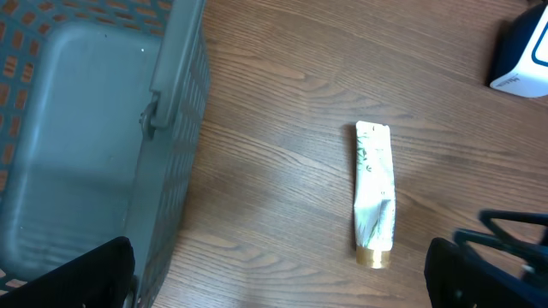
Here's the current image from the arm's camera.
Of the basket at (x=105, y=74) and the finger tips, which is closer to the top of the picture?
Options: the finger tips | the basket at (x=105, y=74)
the basket at (x=105, y=74)
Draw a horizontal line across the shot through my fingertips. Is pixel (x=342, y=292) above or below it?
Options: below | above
below
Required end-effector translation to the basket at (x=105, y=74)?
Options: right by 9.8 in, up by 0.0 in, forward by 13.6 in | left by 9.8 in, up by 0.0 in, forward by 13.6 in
left by 9.8 in, up by 0.0 in, forward by 13.6 in
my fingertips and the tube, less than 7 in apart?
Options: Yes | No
No
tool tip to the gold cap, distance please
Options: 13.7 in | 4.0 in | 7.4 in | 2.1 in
13.7 in
